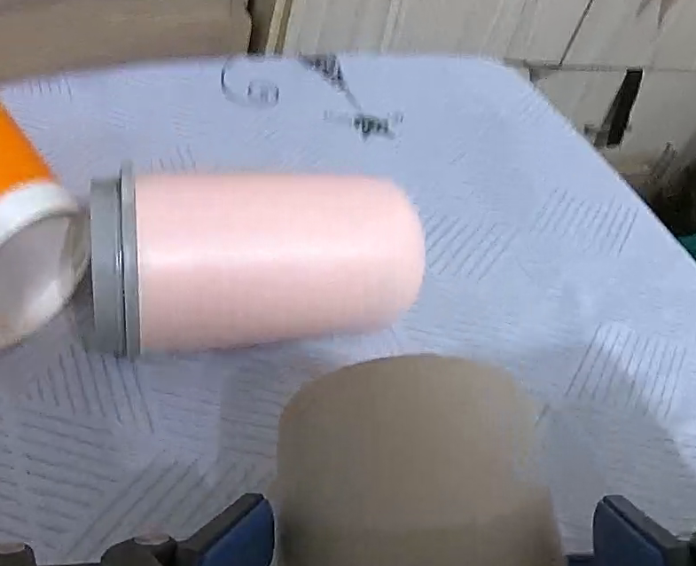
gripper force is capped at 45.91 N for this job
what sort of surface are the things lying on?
a pale patterned tabletop

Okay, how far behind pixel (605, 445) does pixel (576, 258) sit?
around 3.0 in

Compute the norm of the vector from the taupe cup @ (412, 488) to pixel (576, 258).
around 9.1 in

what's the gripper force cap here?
45.91 N

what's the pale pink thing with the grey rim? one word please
cup

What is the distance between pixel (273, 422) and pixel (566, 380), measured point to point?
around 5.0 in

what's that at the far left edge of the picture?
it's an orange and white cup lying on its side, partly out of view.

